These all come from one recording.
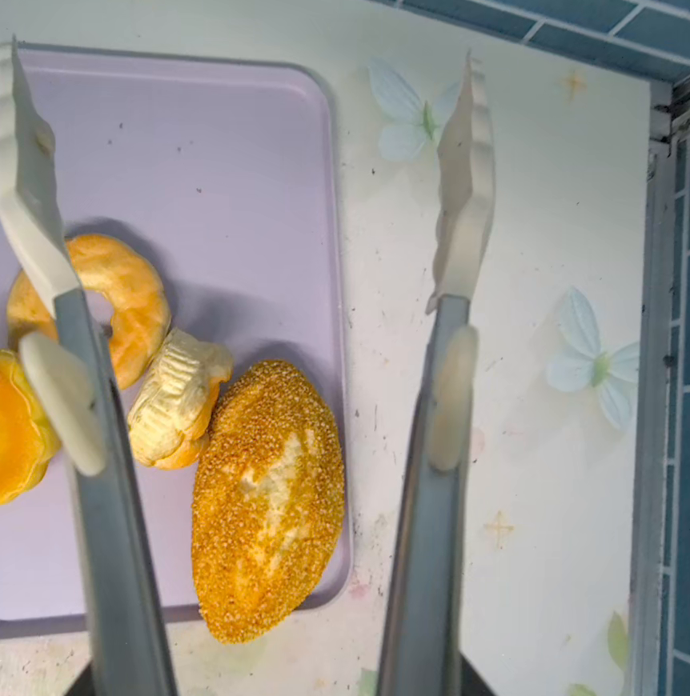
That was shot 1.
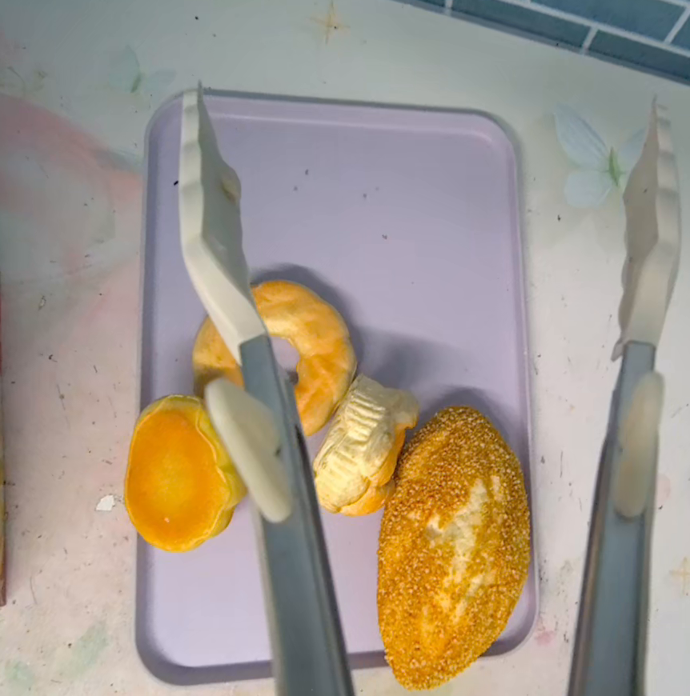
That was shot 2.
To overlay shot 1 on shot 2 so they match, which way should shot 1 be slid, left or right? Right.
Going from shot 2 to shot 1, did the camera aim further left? No.
